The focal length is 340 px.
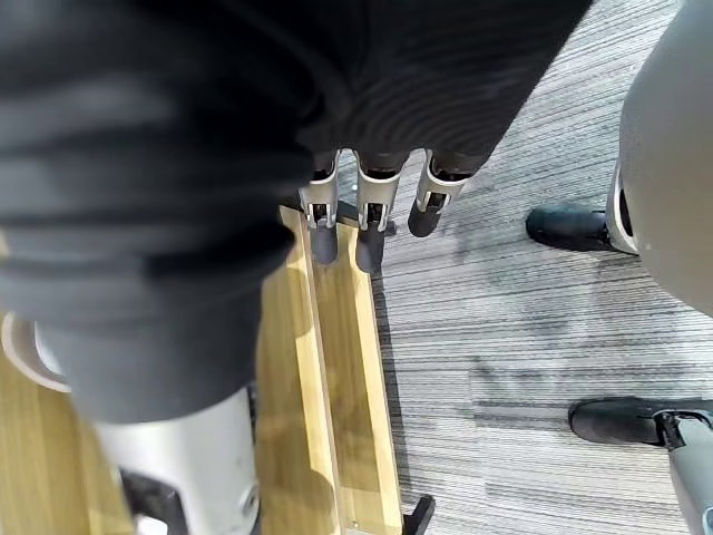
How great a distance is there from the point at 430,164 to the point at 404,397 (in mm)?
586

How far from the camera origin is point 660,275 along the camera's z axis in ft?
0.575

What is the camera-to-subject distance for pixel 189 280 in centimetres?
4.6

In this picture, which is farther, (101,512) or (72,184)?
(101,512)

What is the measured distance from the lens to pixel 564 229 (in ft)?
1.607

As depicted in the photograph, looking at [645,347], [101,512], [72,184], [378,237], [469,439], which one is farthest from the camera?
[469,439]

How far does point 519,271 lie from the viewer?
1.784ft

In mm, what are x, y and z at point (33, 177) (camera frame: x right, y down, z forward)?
(-35, -12, 37)

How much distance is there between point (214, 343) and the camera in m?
0.051

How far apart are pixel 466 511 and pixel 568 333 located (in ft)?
1.173

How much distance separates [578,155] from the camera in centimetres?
50.1

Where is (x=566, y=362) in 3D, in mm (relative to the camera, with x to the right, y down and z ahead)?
(339, 127, 516)

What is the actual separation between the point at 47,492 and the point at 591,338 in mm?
707

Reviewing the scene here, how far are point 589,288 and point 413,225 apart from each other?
0.460 m

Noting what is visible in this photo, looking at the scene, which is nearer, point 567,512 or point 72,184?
point 72,184

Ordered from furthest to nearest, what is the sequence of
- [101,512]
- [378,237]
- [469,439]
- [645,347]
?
[469,439], [645,347], [101,512], [378,237]

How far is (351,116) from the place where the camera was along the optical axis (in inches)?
2.71

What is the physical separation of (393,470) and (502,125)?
1.976 feet

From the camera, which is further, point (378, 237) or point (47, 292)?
point (378, 237)

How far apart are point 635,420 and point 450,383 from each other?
25.6 cm

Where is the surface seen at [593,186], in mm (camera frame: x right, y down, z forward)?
(364, -139, 494)

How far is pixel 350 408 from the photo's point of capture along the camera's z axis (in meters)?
0.567

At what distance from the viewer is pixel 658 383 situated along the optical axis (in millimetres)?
463
